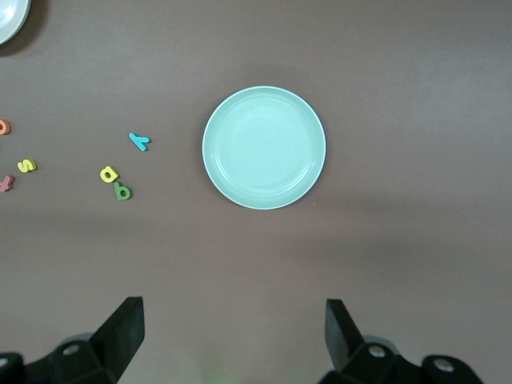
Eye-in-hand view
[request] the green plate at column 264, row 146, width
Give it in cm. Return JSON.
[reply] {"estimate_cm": 20.0}
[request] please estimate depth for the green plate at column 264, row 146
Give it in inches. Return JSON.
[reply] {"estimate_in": 20.4}
